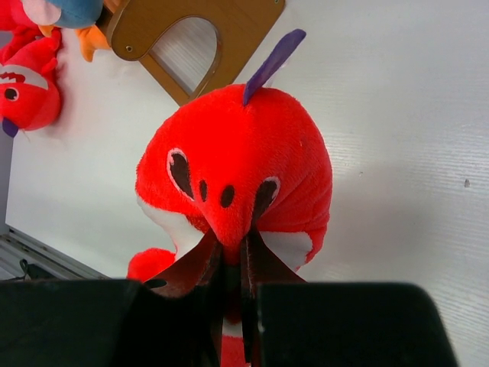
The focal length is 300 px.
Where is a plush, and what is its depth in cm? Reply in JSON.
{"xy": [238, 160], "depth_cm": 11.3}
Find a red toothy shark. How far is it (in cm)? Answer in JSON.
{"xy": [29, 92], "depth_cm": 54.2}
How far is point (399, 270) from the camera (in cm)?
29.3
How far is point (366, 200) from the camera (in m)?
0.311
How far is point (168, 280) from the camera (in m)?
0.075
